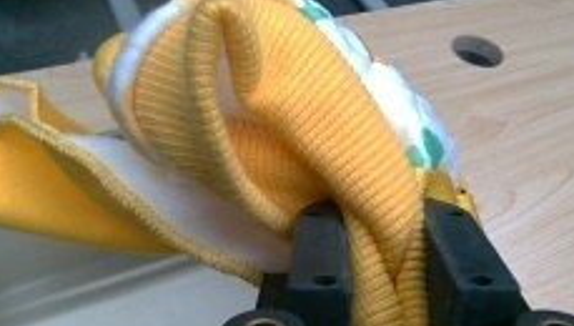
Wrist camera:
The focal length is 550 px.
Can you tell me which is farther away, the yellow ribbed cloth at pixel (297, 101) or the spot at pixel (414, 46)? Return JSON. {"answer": "spot at pixel (414, 46)"}
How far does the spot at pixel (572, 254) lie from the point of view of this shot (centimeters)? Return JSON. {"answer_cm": 35}
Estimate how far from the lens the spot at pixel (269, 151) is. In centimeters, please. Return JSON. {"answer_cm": 10}
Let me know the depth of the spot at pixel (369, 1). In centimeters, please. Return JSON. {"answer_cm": 179}
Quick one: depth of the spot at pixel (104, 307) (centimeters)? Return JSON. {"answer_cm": 29}
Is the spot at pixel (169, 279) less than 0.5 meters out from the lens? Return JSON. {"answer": true}
